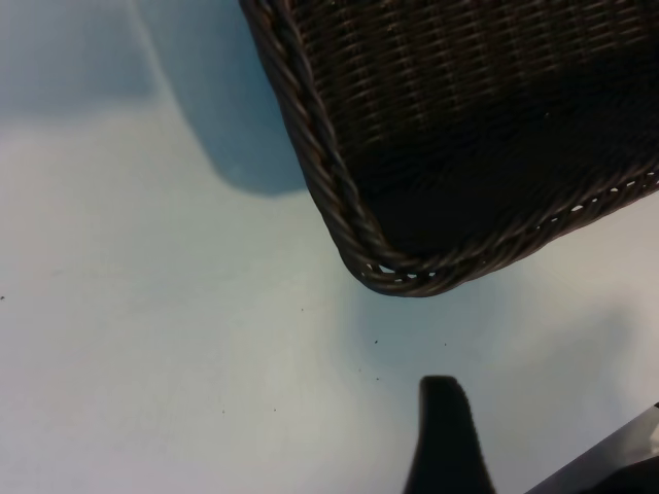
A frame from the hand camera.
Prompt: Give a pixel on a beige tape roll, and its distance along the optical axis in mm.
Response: Not visible.

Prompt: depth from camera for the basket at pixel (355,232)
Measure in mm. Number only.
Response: 250

